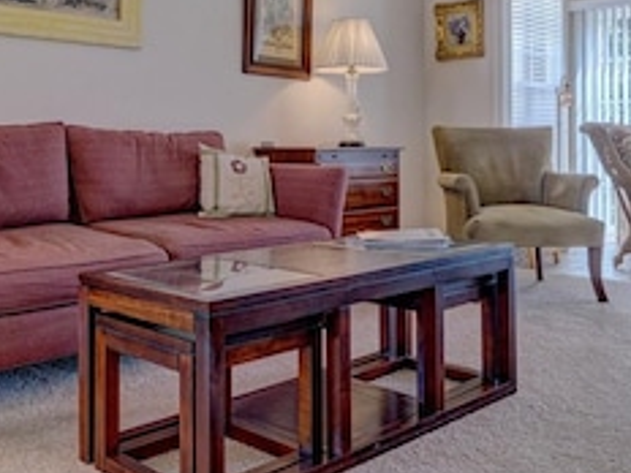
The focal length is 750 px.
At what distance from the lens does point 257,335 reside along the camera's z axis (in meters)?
1.73

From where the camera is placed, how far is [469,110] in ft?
17.0

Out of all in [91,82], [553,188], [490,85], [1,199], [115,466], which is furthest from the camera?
[490,85]

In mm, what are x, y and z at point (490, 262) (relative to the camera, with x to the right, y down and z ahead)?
(526, 63, 2383)

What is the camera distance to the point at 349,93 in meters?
4.55

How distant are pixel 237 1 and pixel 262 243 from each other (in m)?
1.67

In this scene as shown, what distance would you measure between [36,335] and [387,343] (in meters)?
1.21

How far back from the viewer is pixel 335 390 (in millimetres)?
1911

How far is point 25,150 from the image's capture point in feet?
9.32

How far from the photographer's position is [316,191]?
3.39 meters

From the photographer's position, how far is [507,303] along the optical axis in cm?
248

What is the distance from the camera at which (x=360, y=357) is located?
287 cm

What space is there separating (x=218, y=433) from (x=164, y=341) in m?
0.23

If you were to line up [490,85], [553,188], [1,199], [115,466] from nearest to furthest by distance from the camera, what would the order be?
[115,466] < [1,199] < [553,188] < [490,85]

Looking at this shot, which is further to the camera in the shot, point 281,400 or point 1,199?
point 1,199

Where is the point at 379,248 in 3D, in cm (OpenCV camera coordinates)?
(18, 2, 232)

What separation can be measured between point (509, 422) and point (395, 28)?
3423mm

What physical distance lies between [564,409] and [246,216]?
1502 mm

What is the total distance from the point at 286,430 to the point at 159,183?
1596 millimetres

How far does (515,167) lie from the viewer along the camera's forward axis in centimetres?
434

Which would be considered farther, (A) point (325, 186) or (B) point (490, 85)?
(B) point (490, 85)

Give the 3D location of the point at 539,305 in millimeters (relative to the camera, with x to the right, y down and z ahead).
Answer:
(1076, 309, 3858)
